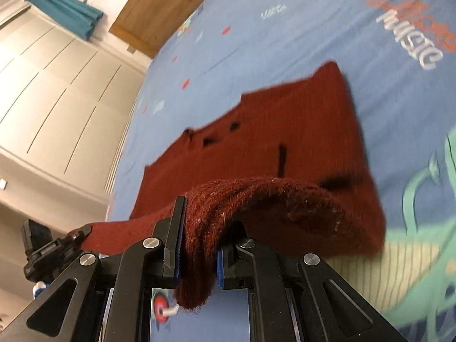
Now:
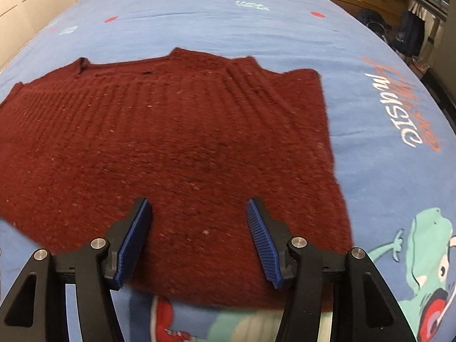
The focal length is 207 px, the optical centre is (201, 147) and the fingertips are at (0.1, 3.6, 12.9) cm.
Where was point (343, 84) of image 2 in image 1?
[360, 48]
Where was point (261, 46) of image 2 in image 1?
[295, 55]
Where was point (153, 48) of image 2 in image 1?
[228, 97]
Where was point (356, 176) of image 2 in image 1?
[386, 126]
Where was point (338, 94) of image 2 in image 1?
[359, 60]
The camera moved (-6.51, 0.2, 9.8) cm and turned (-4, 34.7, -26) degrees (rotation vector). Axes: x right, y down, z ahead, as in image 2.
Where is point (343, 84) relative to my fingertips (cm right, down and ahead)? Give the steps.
Same point in image 1: (360, 48)
Lens distortion: too large to triangulate
Depth: about 21.4 cm
Right of the camera: about 18.4 cm
Down from the camera: about -8.1 cm
From the fingertips = (right, down, depth) - fingertips = (18.4, -8.1, 21.4) - (0.1, 3.6, 12.9) = (18.3, -11.7, 8.5) cm
Between the fingers? no
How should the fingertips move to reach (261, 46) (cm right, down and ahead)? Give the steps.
Same point in image 1: (295, 55)
Lens distortion: too large to triangulate
Depth: about 27.5 cm
Right of the camera: about 9.0 cm
Down from the camera: about -15.0 cm
From the fingertips = (right, down, depth) - fingertips = (9.0, -15.0, 27.5) - (0.1, 3.6, 12.9) = (8.9, -18.6, 14.6) cm
Between the fingers? no
